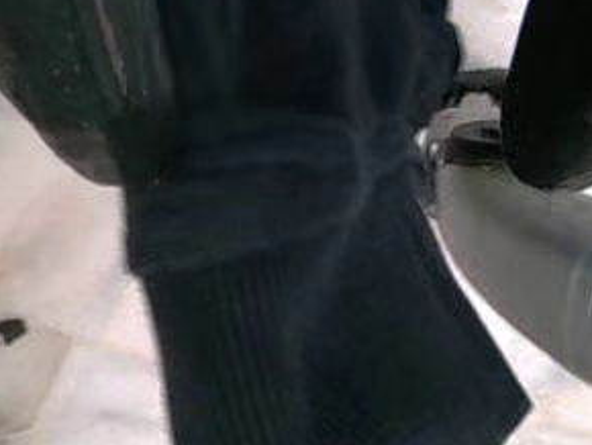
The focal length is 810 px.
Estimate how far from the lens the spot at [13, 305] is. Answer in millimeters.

998 millimeters

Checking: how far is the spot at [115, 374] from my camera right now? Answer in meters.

1.058 meters

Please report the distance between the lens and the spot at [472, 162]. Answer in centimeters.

44.3 centimeters

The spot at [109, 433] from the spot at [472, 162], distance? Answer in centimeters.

80.9 centimeters

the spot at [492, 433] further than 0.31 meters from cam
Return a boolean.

false

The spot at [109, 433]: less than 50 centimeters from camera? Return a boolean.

false

